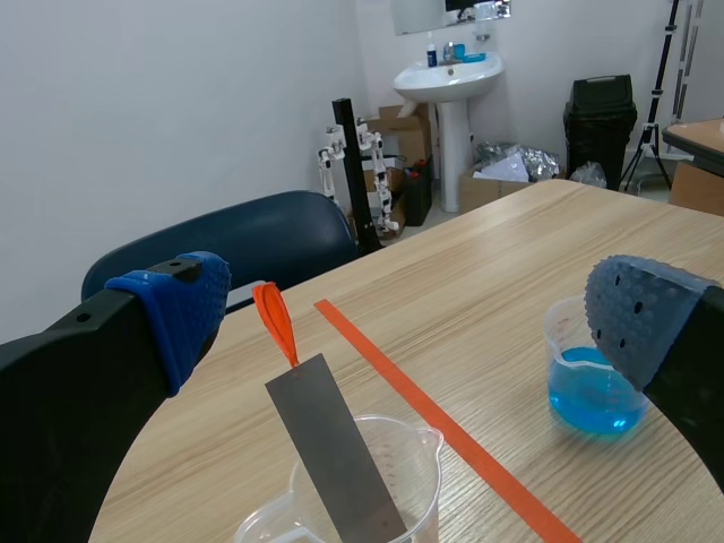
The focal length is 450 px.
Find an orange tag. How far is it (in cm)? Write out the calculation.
Pixel: (267, 296)
Edges: (262, 284), (293, 366)
Size in pixels = √((293 - 262)² + (366 - 284)²) = 88 px
True size ≈ 5.6 cm
Depth = focal length · true size / size in pixels = 450 · 5.6 / 88 = 28.6 cm
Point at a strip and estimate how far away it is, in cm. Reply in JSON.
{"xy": [514, 492], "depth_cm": 33.0}
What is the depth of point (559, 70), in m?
2.253
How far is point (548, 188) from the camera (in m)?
0.800
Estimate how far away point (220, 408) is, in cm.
45.0
